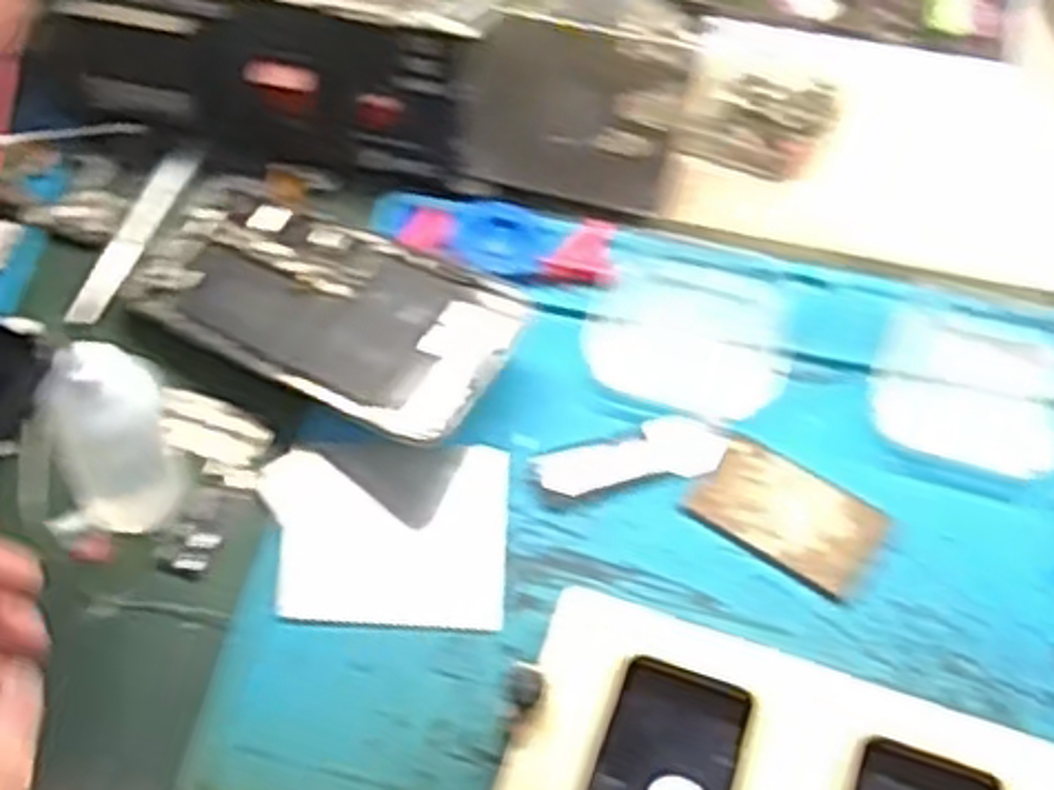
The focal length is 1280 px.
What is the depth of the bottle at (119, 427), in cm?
41.3
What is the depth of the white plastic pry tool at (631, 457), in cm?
43.8
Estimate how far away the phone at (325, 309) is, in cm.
46.3
